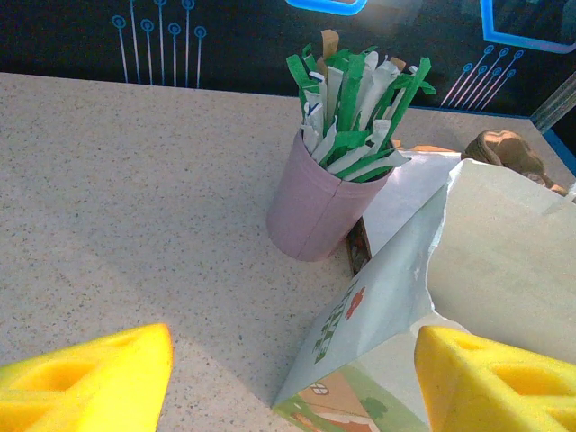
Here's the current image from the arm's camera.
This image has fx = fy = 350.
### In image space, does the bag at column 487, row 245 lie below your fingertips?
No.

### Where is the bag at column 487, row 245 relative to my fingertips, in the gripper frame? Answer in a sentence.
In the gripper's frame, the offset from the fingertips to the bag at column 487, row 245 is 13.2 cm right, 5.3 cm down and 13.7 cm forward.

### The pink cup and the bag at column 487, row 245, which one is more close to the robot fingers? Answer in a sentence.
Of the bag at column 487, row 245 and the pink cup, the fingertips are closer to the bag.

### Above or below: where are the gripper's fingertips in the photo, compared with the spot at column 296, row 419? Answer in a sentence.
The gripper's fingertips appear above the spot at column 296, row 419 in the photo.

